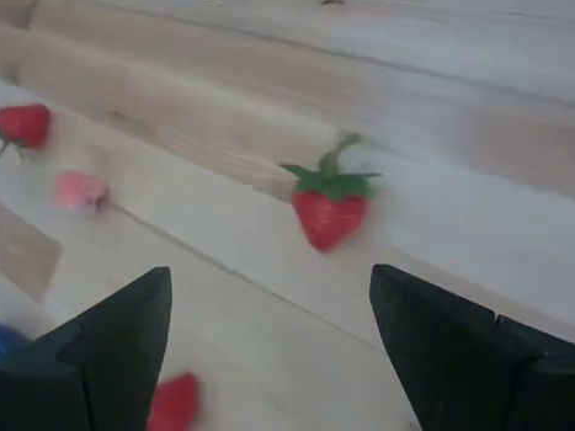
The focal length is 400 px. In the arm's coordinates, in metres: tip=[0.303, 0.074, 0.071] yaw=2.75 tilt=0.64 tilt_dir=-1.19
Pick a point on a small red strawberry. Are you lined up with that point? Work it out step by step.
Small red strawberry: pixel (20, 122)
Spot straight below the gripper: (343, 264)
Offset right in the image ~ -0.207 m
Offset up in the image ~ 0.091 m
Image right, in the arm's axes = (cos(yaw), sin(yaw)) = (cos(2.75), sin(2.75)) = (-0.924, 0.382)
Image up, in the arm's axes = (-sin(yaw), cos(yaw)) = (-0.382, -0.924)
Move = offset right * image right + offset up * image up = -0.207 * (-0.924, 0.382) + 0.091 * (-0.382, -0.924) = (0.157, -0.163) m
Goal = tip + move = (0.303, 0.074) + (0.157, -0.163) = (0.460, -0.089) m
Length of the move = sqrt(0.157**2 + (-0.163)**2) = 0.226 m
Lined up (within 0.02 m)? 0.226 >= 0.02, so no
